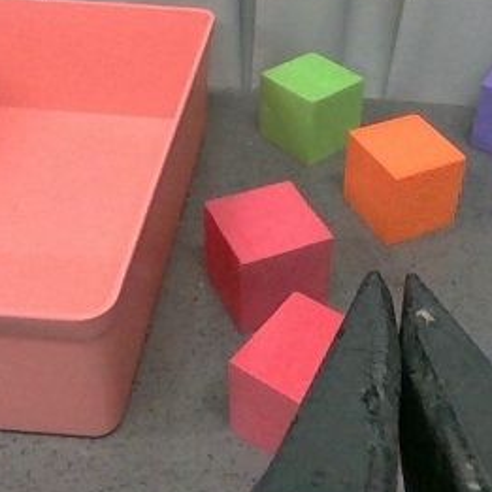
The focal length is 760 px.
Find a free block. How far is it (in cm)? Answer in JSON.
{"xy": [402, 181], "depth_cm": 49.8}
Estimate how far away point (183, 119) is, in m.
0.486
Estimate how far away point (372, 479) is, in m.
0.065
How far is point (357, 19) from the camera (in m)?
0.672
